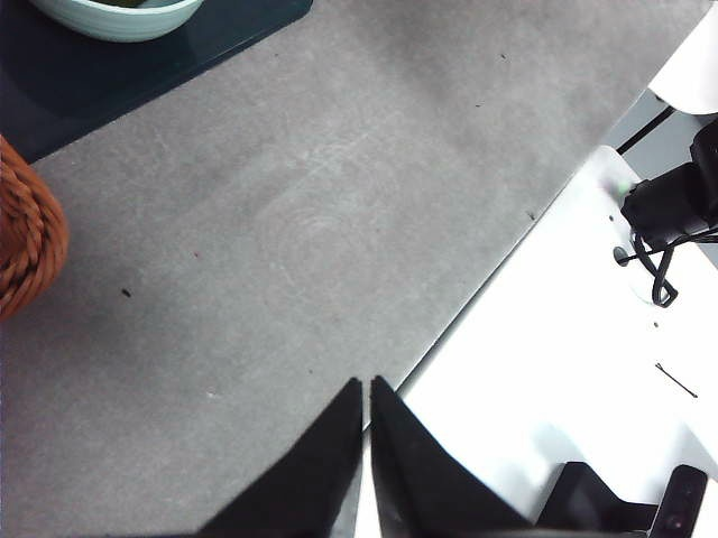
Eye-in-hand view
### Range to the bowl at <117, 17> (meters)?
About 0.283 m

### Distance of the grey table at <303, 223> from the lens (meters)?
About 0.336 m

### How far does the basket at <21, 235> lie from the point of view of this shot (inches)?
About 8.3 in

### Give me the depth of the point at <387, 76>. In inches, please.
About 16.1 in

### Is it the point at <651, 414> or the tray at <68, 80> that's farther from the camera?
The point at <651, 414>

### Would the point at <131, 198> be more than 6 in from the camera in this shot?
Yes

